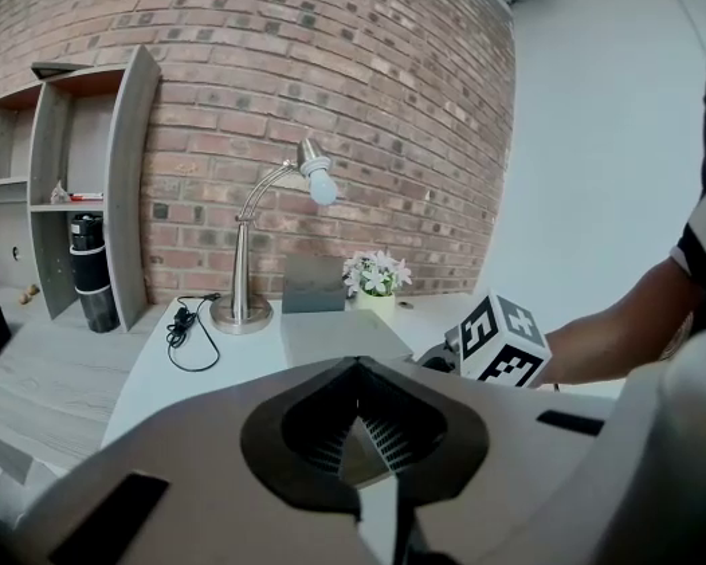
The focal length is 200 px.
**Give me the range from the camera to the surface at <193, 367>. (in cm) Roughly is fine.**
Approximately 30cm

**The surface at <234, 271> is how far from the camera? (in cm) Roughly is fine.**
Approximately 42cm

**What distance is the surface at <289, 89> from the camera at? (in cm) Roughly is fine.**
Approximately 37cm

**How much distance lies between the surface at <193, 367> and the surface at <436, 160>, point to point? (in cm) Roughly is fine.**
Approximately 90cm

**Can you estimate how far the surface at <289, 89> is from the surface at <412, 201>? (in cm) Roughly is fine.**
Approximately 51cm

